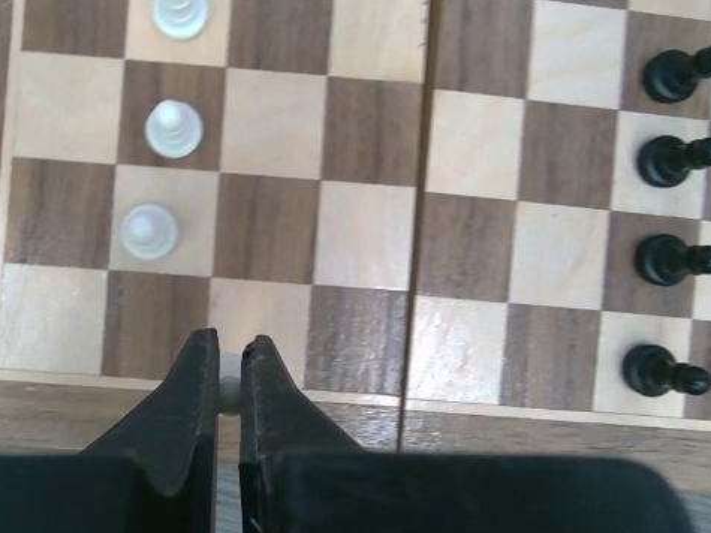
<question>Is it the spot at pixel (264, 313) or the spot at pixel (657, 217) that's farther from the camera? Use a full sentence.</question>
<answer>Between the spot at pixel (264, 313) and the spot at pixel (657, 217), the more distant from the lens is the spot at pixel (657, 217).</answer>
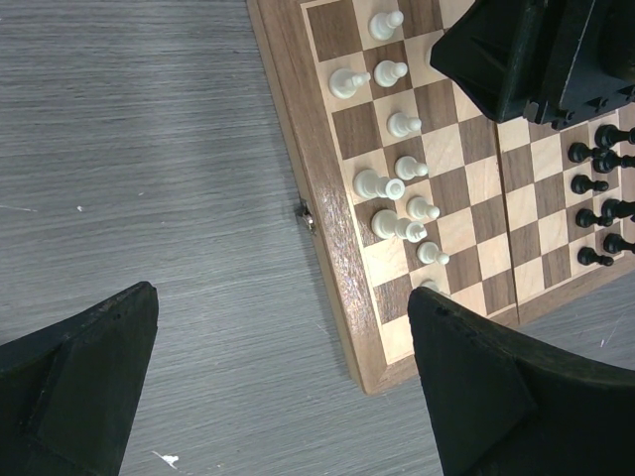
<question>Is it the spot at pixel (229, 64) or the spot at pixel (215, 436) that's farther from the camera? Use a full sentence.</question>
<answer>Between the spot at pixel (229, 64) and the spot at pixel (215, 436), the more distant from the lens is the spot at pixel (215, 436).</answer>
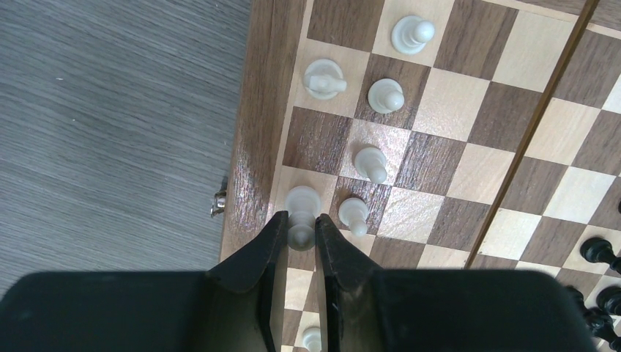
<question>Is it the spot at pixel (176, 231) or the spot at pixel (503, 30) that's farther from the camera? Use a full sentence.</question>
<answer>Between the spot at pixel (176, 231) and the spot at pixel (503, 30), the more distant from the lens is the spot at pixel (176, 231).</answer>
